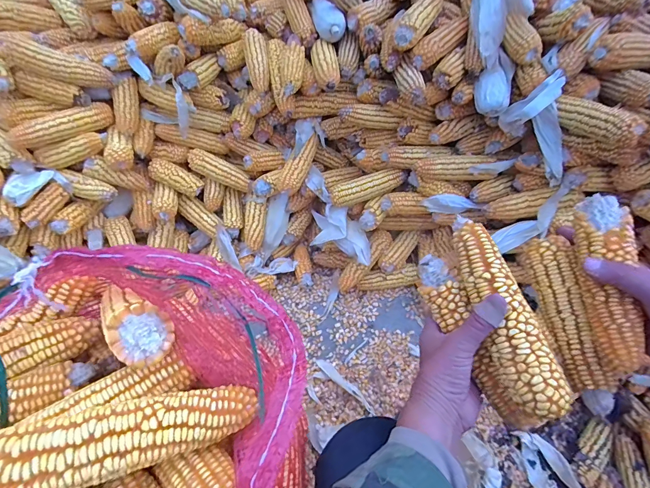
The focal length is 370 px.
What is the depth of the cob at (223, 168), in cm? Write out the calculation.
Opposite edges: (187, 155), (250, 184)
True size ~ 15.5 cm
Size in the image = sqrt((250 - 187)**2 + (184 - 155)**2) = 69 px
Depth = focal length * true size / size in the image = 370 * 15.5 / 69 = 83.1 cm
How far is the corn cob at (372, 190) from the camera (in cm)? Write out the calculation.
Opposite edges: (330, 199), (406, 175)
True size ~ 17.4 cm
Size in the image = sqrt((406 - 330)**2 + (199 - 175)**2) = 80 px
Depth = focal length * true size / size in the image = 370 * 17.4 / 80 = 80.5 cm
